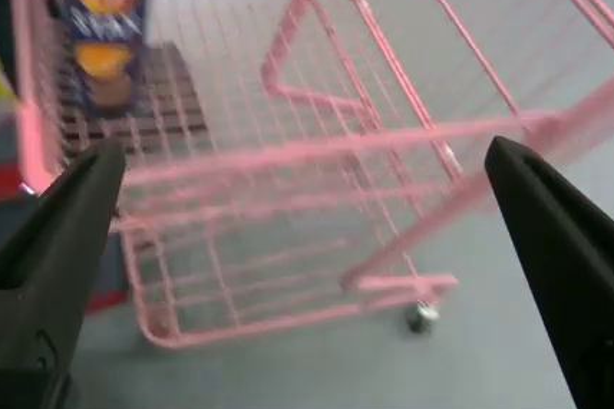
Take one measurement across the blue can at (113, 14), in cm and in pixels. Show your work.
True span: about 6.0 cm
Endpoints: (65, 14), (145, 14)
Apparent span = 145 - 65 = 80 px
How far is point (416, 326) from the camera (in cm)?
98.5
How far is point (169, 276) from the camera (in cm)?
95.7
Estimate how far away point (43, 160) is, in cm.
30.9
